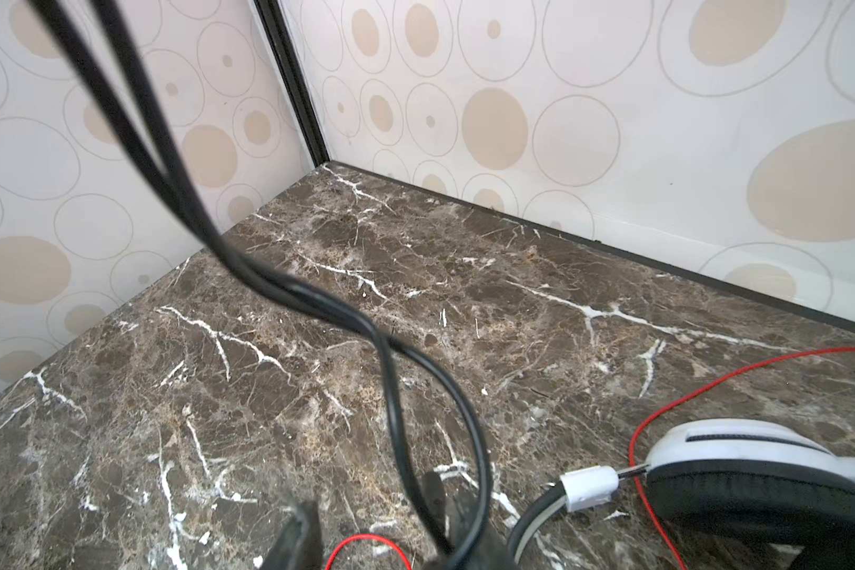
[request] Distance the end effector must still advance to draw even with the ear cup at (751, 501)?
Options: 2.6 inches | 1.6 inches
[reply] 2.6 inches
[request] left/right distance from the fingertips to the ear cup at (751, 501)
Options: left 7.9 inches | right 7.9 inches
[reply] right 7.9 inches
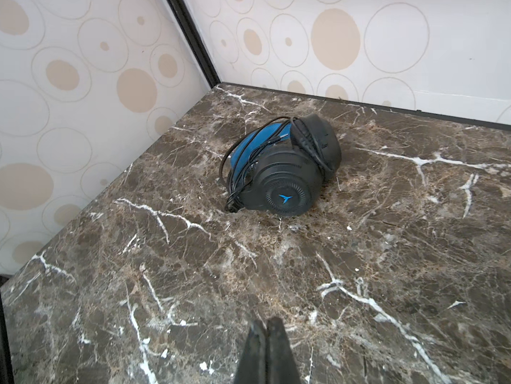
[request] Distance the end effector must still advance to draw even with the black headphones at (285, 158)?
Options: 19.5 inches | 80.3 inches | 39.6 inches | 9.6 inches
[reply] 9.6 inches
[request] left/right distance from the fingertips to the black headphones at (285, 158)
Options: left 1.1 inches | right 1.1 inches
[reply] right 1.1 inches
